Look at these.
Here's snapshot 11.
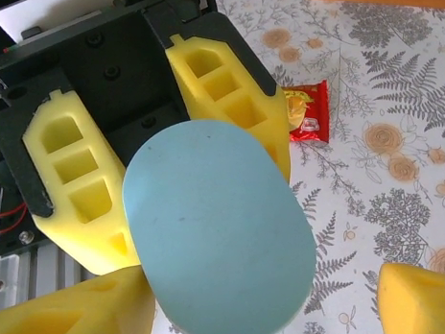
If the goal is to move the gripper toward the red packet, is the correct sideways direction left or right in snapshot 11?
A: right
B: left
A
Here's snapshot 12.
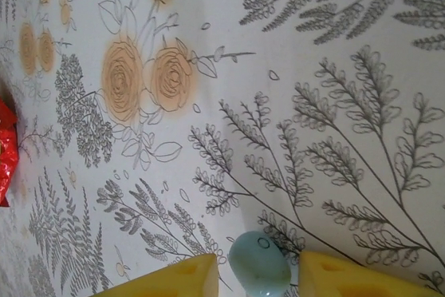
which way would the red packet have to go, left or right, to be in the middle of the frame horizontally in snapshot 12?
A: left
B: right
B
